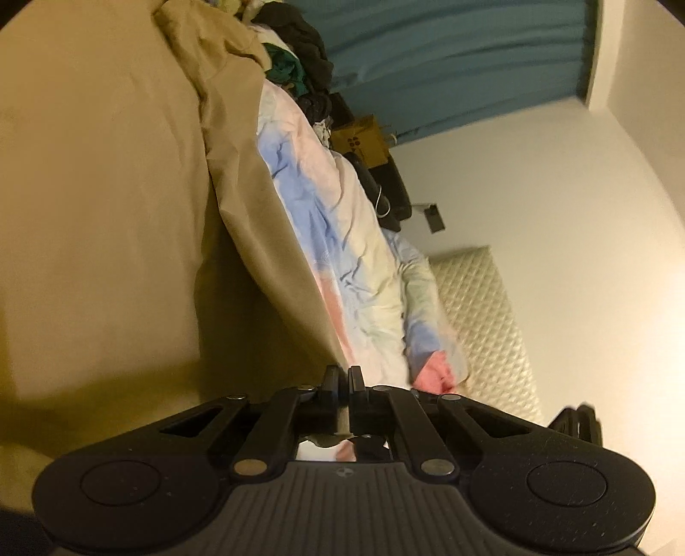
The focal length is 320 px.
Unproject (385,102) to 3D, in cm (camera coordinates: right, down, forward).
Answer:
(24.5, -117.9, 164.5)

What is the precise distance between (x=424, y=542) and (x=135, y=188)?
0.240 meters

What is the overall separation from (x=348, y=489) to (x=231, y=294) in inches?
8.85

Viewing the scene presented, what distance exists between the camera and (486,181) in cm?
171.0

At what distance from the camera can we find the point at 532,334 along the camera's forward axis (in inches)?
57.40

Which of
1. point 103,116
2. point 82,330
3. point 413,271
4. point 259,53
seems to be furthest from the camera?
point 413,271

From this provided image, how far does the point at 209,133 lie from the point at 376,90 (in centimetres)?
166.2

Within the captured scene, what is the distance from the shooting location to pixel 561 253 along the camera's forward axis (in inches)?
57.79

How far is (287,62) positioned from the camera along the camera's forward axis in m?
0.886

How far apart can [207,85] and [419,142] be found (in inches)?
78.15

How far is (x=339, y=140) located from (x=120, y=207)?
1.664m

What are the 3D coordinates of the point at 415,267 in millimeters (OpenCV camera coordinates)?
(281, -124, 1240)

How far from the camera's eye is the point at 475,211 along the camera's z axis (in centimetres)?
170.7

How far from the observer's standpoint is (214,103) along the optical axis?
11.52 inches

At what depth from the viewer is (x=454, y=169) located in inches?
71.14

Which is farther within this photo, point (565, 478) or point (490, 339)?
point (490, 339)

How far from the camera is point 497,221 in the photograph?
164.4 cm

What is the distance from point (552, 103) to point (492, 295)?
1624 mm

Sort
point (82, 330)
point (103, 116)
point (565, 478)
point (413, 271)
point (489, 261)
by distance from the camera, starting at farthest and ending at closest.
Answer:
point (489, 261), point (413, 271), point (103, 116), point (82, 330), point (565, 478)

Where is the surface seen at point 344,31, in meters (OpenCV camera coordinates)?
(-0.002, -1.304, 1.140)

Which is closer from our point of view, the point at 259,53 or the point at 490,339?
the point at 259,53

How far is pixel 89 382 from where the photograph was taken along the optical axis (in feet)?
0.377

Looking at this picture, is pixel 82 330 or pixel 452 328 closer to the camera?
pixel 82 330
